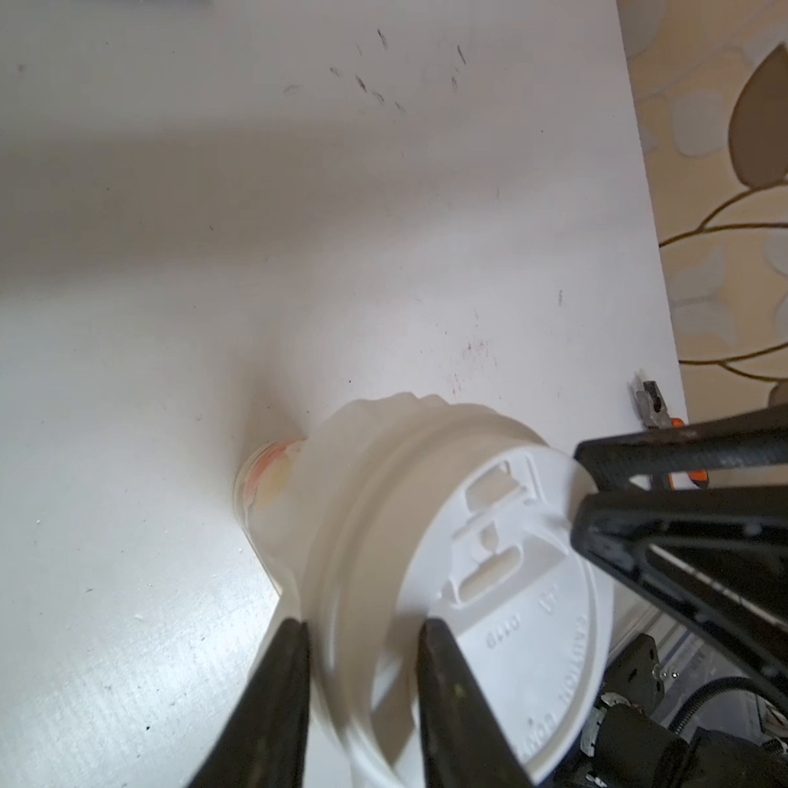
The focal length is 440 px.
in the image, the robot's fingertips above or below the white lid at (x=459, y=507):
below
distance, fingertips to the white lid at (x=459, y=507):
3 cm
